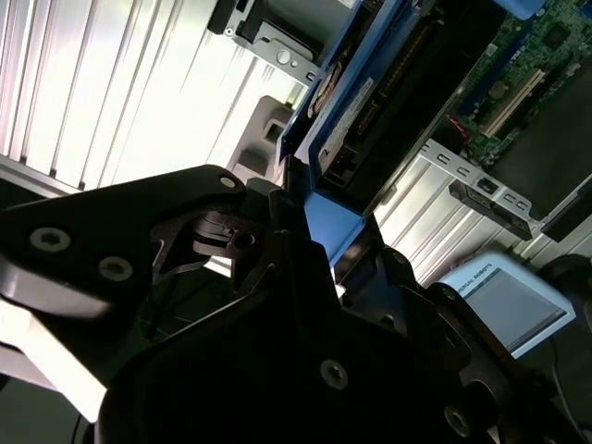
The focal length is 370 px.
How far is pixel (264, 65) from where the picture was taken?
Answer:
approximately 42.9cm
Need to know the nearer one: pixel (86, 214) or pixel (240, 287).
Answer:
pixel (86, 214)
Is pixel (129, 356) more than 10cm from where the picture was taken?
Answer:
no
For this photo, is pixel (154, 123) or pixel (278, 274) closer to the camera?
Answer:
pixel (278, 274)
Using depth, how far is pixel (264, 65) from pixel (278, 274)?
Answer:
approximately 39.4cm
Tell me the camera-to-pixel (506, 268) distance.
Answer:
approximately 53.1cm
